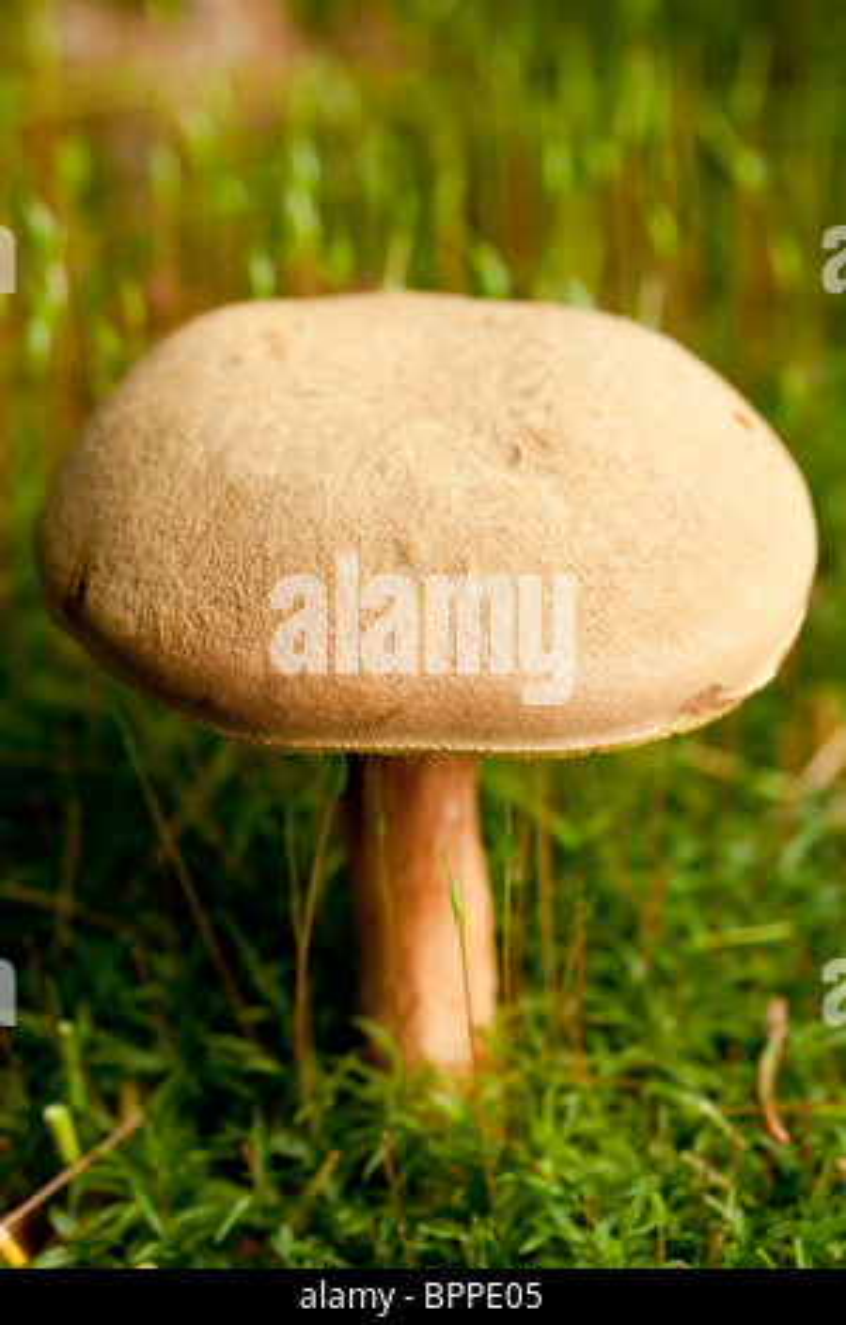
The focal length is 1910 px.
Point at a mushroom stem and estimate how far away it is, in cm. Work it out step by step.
Position in the image: (421, 903)
Edges: (404, 756), (441, 1067)
Span in the image = sqrt((441 - 404)^2 + (1067 - 756)^2) = 313 px
Actual span ≈ 3.1 cm
Depth = focal length * actual span / span in the image = 1910 * 3.1 / 313 = 18.9 cm
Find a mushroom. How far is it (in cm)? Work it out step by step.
Position in the image: (427, 570)
Edges: (38, 537), (805, 610)
Span in the image = sqrt((805 - 38)^2 + (610 - 537)^2) = 770 px
Actual span ≈ 6.4 cm
Depth = focal length * actual span / span in the image = 1910 * 6.4 / 770 = 15.9 cm
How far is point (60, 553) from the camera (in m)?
0.168
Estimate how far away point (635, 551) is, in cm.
15.7
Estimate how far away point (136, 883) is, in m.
0.224
